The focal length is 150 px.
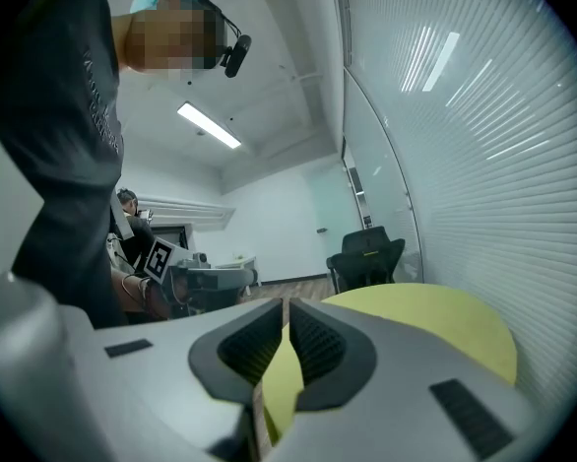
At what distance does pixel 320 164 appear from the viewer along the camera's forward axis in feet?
9.72

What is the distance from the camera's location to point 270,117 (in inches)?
101.55

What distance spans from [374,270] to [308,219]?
217.1 cm

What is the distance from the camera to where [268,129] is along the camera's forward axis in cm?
292.3

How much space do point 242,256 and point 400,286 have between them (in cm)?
344.8

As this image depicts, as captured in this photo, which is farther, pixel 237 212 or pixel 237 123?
pixel 237 212

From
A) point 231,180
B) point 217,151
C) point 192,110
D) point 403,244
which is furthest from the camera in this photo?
point 231,180

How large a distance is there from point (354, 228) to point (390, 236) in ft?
5.01

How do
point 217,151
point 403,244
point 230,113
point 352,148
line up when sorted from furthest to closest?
point 217,151 → point 230,113 → point 352,148 → point 403,244

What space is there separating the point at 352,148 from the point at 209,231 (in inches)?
134.79

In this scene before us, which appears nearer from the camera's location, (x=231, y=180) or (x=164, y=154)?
(x=164, y=154)

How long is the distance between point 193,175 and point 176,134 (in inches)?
40.11

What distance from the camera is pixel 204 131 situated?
189.8cm

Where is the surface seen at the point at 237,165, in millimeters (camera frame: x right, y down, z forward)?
(-1336, -1742, 3572)

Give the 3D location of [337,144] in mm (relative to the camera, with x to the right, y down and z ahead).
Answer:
(990, -1736, 2638)

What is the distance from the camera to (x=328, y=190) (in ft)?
9.65

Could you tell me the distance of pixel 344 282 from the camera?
1083 mm

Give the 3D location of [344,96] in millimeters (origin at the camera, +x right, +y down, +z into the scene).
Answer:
(617, -1461, 1209)

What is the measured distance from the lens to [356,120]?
1236 millimetres

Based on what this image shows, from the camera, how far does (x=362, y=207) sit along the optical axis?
2.77m

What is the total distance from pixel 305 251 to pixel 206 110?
3.25m

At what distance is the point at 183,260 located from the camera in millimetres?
208
